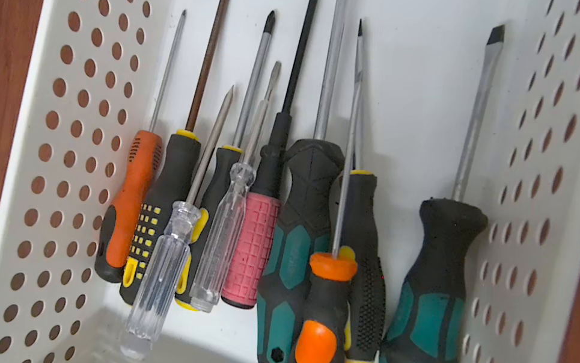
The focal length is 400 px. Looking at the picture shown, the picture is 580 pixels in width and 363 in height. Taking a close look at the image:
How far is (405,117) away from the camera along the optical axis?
0.700 feet

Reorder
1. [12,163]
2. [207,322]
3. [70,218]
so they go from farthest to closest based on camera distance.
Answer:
[207,322]
[70,218]
[12,163]

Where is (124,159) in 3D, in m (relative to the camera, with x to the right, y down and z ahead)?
(-0.102, -0.012, 0.236)

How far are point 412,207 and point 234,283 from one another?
0.094m

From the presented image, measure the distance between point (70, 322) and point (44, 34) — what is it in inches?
5.67

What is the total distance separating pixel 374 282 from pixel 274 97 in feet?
0.351

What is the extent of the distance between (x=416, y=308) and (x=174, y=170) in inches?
5.31

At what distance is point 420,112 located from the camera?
8.36 inches

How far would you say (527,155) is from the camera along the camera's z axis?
0.562 feet

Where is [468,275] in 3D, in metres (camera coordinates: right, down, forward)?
(0.078, 0.041, 0.194)

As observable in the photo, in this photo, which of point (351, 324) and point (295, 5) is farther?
point (295, 5)

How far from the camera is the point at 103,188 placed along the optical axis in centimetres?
22.2

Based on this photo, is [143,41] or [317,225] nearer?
[317,225]

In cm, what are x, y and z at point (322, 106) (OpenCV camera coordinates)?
(1.4, -3.4, 21.4)

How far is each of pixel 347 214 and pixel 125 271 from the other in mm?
119

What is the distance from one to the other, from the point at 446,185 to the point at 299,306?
0.291 ft

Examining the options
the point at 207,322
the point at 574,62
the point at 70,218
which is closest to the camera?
the point at 574,62

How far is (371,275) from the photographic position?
0.188 metres

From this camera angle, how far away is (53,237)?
0.630ft

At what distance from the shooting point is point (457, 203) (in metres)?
0.185

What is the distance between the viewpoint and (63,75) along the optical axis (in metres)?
0.184

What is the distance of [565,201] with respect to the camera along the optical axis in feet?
0.411

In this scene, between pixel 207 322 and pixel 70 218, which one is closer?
pixel 70 218
